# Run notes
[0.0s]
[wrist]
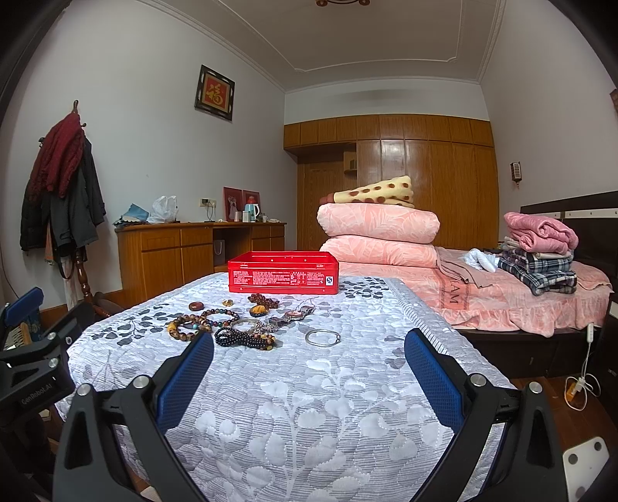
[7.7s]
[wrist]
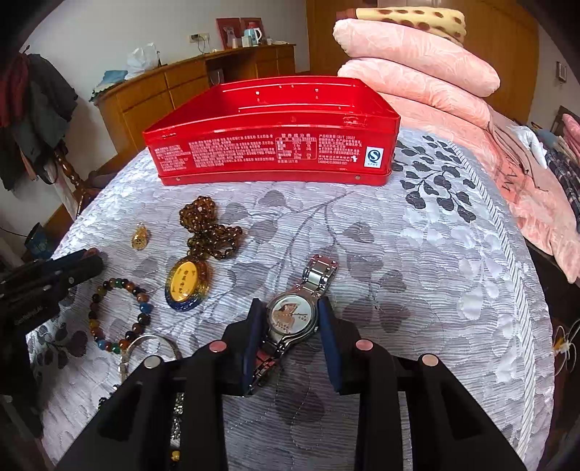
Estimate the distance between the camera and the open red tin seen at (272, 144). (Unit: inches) 6.8in.
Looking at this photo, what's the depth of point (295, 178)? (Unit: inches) About 7.7in from the camera.
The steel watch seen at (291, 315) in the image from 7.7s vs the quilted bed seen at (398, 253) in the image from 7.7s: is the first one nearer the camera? Yes
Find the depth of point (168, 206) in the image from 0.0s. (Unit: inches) Roughly 65.5in from the viewpoint.
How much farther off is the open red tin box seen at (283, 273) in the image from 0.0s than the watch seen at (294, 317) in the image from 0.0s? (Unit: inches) By about 5.2in.
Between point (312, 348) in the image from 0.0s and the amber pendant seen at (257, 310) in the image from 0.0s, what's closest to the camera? Pretty sure it's point (312, 348) in the image from 0.0s.
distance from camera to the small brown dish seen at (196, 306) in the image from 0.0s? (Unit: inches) Around 15.2in.
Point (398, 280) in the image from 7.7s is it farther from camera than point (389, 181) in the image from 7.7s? No
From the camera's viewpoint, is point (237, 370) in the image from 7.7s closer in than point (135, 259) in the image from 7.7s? Yes
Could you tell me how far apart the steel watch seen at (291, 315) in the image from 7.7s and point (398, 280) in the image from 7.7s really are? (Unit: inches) My estimate is 2.9in.
